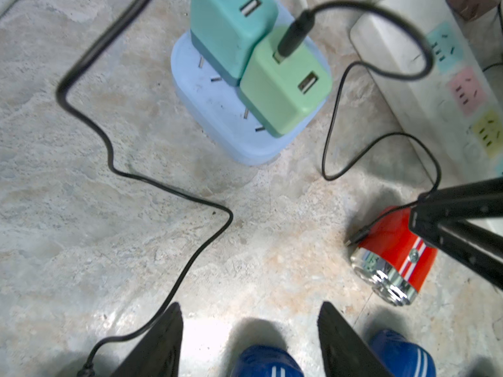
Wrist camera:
fingertips to the blue shaver at (267, 361): 9.0 cm
sideways alignment to the green adapter at (283, 84): 1.6 cm to the right
remaining gripper advance to the green adapter at (283, 84): 5.3 cm
Camera frame vertical offset sign from the tool axis for the green adapter at (283, 84): Up
